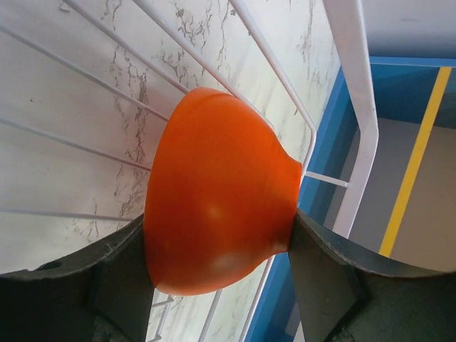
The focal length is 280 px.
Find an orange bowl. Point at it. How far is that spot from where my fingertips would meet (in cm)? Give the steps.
Where the fingertips would meet: pixel (223, 210), depth: about 14.9 cm
Orange bowl: pixel (224, 188), depth: about 10.7 cm
Forward = object depth - fingertip depth = 10.7 - 14.9 = -4.2 cm
Right of the fingertips: about 0.1 cm
Down from the fingertips: about -1.4 cm
Straight-line distance = sqrt(forward^2 + right^2 + down^2) = sqrt((-4.2)^2 + 0.1^2 + (-1.4)^2) = 4.4 cm
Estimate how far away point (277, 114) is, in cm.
31.1
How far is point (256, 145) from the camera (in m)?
0.117
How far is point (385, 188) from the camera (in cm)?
53.9
